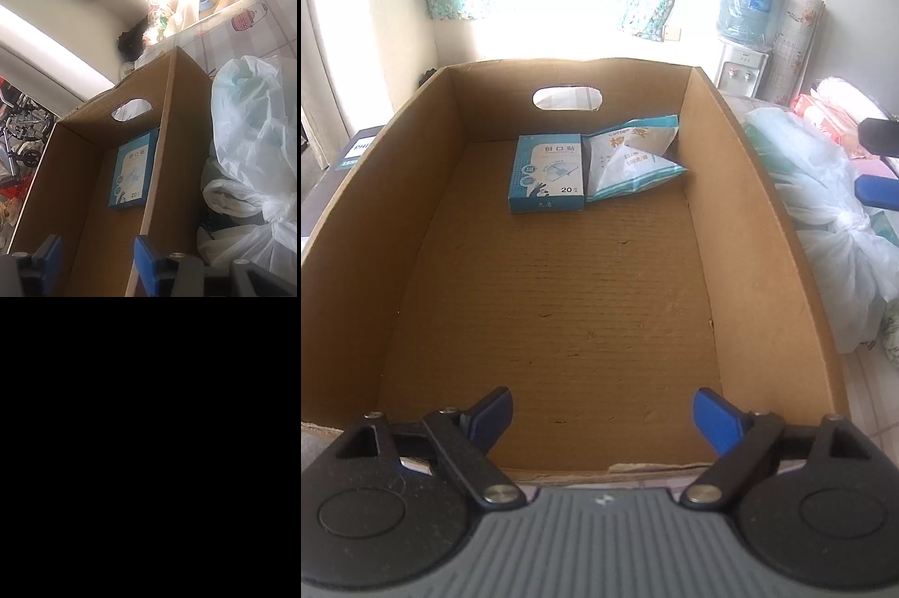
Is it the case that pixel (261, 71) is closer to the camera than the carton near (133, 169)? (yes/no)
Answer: yes
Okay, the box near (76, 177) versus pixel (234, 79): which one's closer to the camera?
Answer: pixel (234, 79)
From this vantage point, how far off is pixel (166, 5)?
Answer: 171.3 cm
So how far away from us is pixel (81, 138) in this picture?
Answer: 53.5 cm
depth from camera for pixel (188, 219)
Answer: 26.6 cm
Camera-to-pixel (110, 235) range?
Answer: 42.7 cm
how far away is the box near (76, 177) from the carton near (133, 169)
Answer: 11.9 cm
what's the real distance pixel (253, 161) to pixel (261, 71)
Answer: 8.8 cm
